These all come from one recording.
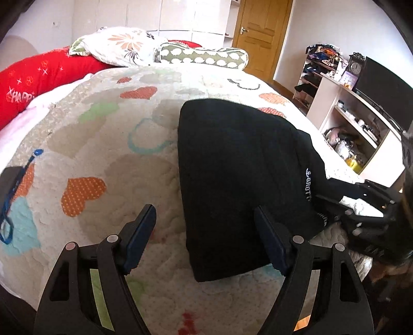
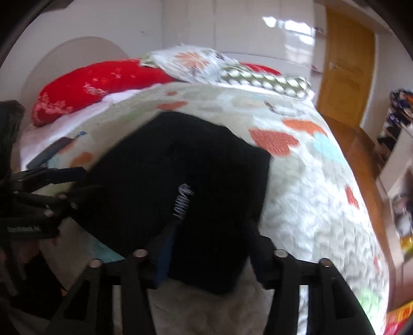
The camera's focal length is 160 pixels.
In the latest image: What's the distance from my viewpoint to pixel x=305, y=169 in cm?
20.3 cm
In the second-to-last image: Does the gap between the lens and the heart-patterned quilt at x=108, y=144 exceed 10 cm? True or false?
true
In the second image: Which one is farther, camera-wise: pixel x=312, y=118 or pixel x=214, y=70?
pixel x=214, y=70
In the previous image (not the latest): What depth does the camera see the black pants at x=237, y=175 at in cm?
13.4 cm
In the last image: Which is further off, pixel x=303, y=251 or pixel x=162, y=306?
pixel x=303, y=251
